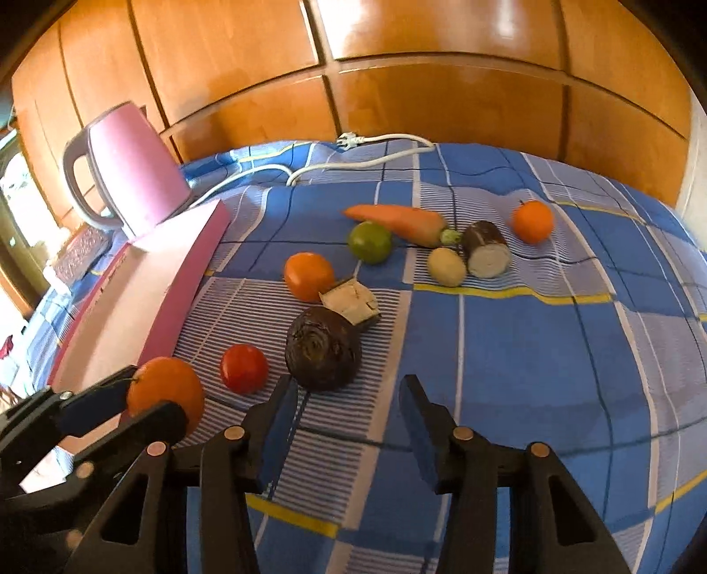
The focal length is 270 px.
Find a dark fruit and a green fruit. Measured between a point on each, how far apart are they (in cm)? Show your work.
Dark fruit: at (322, 349), depth ≈ 13.2 cm
Green fruit: at (369, 239), depth ≈ 19.6 cm
Gap in the image plane ≈ 7.6 cm
Depth gap = 19.6 − 13.2 = 6.4 cm
Distance = √(gap in the image plane² + depth gap²) = √(7.6² + 6.4²) = 9.9 cm
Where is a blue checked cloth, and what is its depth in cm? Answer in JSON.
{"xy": [529, 353], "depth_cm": 13.3}
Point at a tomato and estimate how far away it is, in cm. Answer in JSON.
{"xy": [244, 363], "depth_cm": 14.0}
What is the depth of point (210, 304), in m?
0.209
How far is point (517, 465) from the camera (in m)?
0.061
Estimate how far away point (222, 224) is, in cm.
28.4
